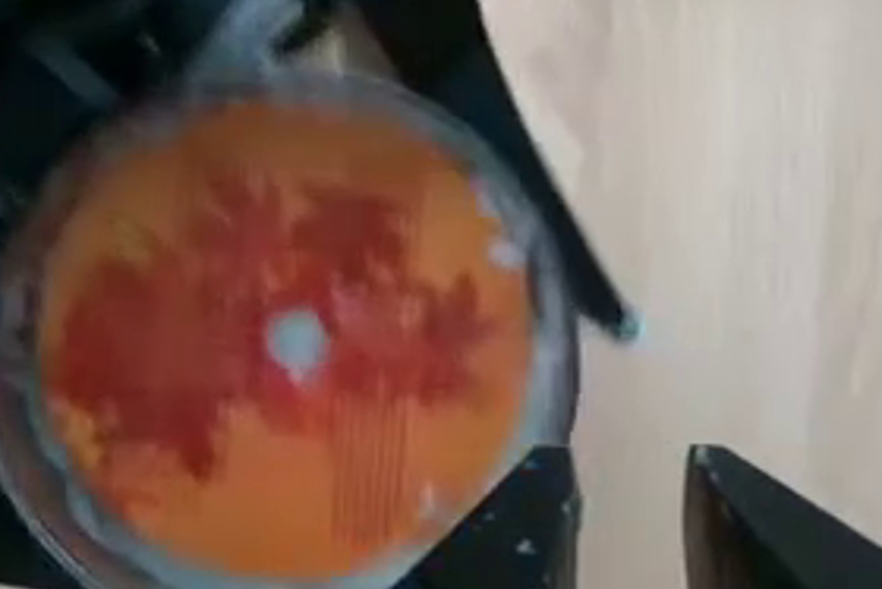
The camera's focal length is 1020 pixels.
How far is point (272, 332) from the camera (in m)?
0.147
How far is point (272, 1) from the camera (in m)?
0.151
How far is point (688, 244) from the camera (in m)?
0.305
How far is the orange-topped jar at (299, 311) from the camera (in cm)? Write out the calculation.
Physical size ≈ 8.2 cm
Edge pixels: (40, 531), (485, 155)
Size in pixels = sqrt((485 - 40)^2 + (531 - 155)^2) = 583 px
Depth = focal length * physical size / size in pixels = 1020 * 8.2 / 583 = 14.3 cm
